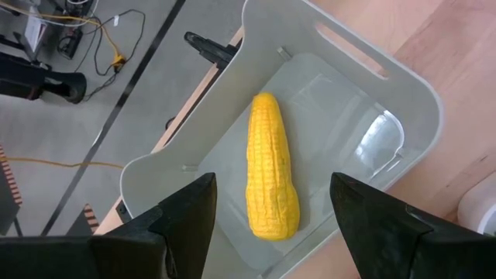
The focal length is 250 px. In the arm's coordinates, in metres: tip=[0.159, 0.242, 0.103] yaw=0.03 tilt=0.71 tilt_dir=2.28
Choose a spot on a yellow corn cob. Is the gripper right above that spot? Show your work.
Yellow corn cob: at (270, 167)
Going straight down, the gripper lands at: (328, 186)
Error right in the picture ≈ -0.037 m
Error up in the picture ≈ 0.015 m
Picture right, in the arm's axes = (cos(yaw), sin(yaw)) = (cos(0.03), sin(0.03)) = (1.000, 0.030)
Picture up, in the arm's axes = (-sin(yaw), cos(yaw)) = (-0.030, 1.000)
Move = error right × picture right + error up × picture up = -0.037 × (1.000, 0.030) + 0.015 × (-0.030, 1.000) = (-0.037, 0.014) m
Target = tip + move = (0.159, 0.242) + (-0.037, 0.014) = (0.122, 0.256) m
Distance to move = √((-0.037)² + 0.014²) = 0.040 m
Lined up (within 0.02 m)? 0.040 ≥ 0.02, so no
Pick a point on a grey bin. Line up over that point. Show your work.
Grey bin: at (403, 116)
Going straight down, the gripper lands at: (328, 186)
Error right in the picture ≈ 0.057 m
Error up in the picture ≈ 0.046 m
Picture right, in the arm's axes = (cos(yaw), sin(yaw)) = (cos(0.03), sin(0.03)) = (1.000, 0.030)
Picture up, in the arm's axes = (-sin(yaw), cos(yaw)) = (-0.030, 1.000)
Move = error right × picture right + error up × picture up = 0.057 × (1.000, 0.030) + 0.046 × (-0.030, 1.000) = (0.056, 0.048) m
Target = tip + move = (0.159, 0.242) + (0.056, 0.048) = (0.215, 0.290) m
Distance to move = √(0.056² + 0.048²) = 0.074 m
Lined up before moving (within 0.02 m)? 0.074 ≥ 0.02, so no
